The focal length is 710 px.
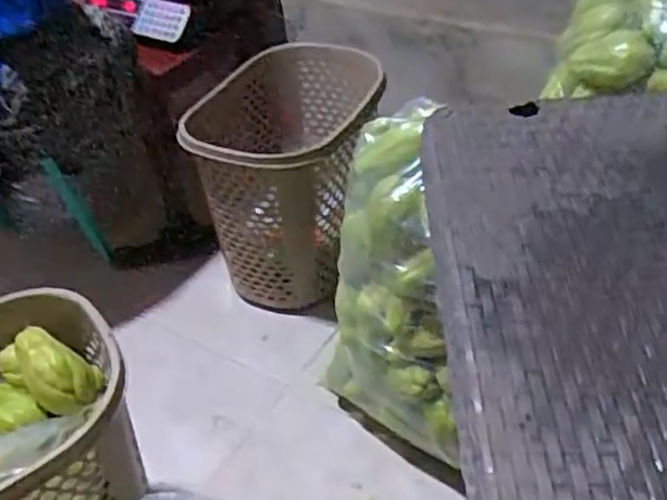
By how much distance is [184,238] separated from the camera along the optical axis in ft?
4.752

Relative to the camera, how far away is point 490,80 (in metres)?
1.473

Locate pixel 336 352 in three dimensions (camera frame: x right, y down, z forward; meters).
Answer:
(0.006, 0.190, 1.319)

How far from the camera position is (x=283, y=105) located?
1.519m

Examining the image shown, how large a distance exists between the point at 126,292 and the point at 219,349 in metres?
0.311

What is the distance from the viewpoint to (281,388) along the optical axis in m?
1.294

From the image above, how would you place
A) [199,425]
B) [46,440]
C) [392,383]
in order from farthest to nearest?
[199,425] → [392,383] → [46,440]

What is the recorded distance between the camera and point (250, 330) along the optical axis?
1.370 m

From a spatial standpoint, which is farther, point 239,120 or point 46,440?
point 239,120

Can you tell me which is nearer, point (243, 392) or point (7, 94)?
point (7, 94)

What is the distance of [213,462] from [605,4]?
0.985 metres

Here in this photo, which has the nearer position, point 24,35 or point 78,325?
point 78,325

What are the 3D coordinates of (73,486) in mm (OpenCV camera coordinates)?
(-299, 272, 818)

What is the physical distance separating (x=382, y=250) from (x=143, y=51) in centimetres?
73.3

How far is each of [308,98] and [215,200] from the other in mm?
358

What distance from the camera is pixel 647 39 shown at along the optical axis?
1.052 metres

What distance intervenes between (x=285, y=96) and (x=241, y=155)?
35.7cm

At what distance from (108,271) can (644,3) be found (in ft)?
3.634

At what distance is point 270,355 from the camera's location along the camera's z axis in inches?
52.74

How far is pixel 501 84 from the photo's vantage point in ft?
4.795

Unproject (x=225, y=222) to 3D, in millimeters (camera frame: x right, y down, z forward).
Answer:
(-197, -51, 1303)

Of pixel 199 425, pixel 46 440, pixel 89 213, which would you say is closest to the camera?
pixel 46 440

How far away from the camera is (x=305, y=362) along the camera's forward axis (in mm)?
1331
